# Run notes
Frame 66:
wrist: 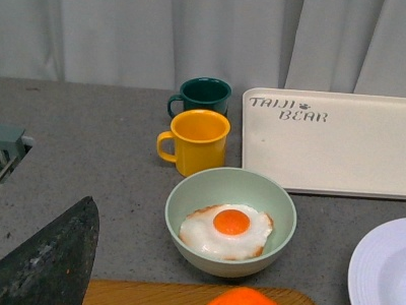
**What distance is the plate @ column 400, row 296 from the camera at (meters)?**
0.391

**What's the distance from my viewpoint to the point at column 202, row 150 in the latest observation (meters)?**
0.504

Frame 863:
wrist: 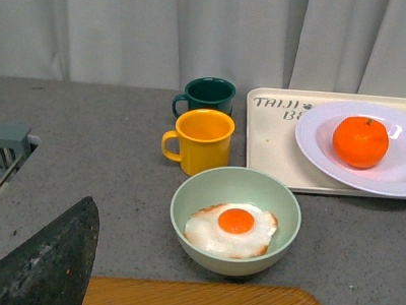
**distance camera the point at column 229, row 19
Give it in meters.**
0.665

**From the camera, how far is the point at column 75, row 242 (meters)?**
0.087

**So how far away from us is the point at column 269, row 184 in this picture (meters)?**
0.458

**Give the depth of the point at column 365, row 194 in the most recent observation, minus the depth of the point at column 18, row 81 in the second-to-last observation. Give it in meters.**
-0.259

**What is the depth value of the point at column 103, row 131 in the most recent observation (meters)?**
0.637

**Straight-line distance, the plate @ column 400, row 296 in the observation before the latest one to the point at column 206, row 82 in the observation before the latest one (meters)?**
0.390

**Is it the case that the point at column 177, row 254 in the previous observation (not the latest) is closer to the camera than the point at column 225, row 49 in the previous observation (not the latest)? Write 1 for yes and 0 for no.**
1

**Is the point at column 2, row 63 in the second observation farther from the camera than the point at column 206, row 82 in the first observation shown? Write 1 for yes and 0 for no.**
1

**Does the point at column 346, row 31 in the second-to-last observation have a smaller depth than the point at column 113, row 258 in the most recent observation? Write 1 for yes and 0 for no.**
0

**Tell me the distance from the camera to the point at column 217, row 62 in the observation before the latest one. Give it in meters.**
0.713

